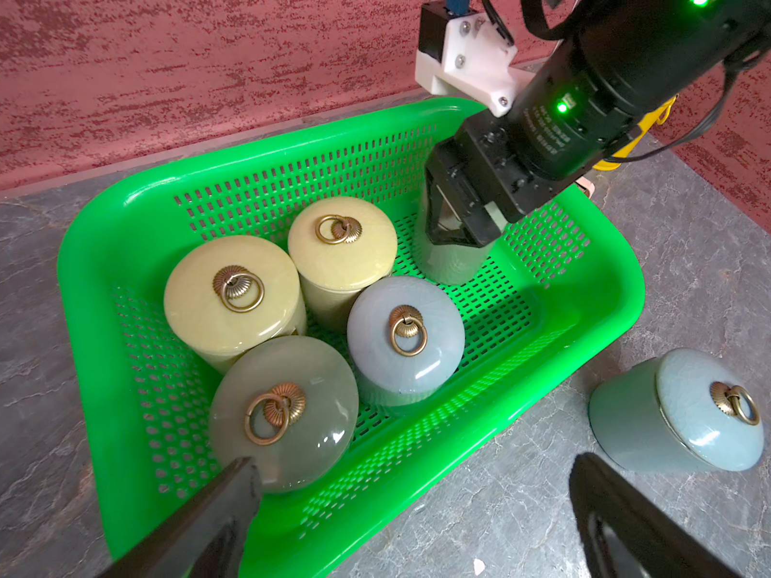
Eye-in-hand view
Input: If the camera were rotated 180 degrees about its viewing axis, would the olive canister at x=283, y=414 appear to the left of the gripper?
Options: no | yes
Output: no
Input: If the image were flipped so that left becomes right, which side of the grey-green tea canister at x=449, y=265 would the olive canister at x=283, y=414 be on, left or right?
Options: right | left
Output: right
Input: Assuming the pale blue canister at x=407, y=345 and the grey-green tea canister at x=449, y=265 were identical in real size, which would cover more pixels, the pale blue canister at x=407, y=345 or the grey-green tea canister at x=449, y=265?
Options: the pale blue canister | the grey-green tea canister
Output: the pale blue canister
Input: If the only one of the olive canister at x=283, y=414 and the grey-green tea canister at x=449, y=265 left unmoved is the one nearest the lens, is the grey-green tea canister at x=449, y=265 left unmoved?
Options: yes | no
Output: no
